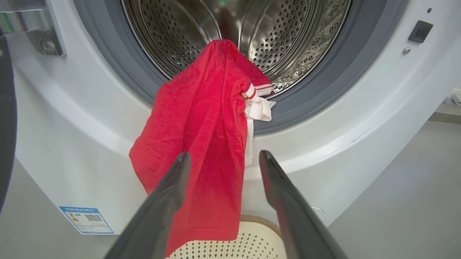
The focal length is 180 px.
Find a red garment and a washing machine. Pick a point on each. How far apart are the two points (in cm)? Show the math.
Red garment: pixel (196, 125), depth ~ 19.9 cm
Washing machine: pixel (356, 58), depth ~ 20.6 cm
Offset across the image ~ 20.4 cm
Depth offset = 20.6 - 19.9 = 0.7 cm
Total distance = sqrt(offset across the image**2 + depth offset**2) = sqrt(20.4**2 + 0.7**2) = 20.4 cm
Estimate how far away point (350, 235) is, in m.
0.444
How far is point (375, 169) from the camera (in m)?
0.308
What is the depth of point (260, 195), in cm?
31.5
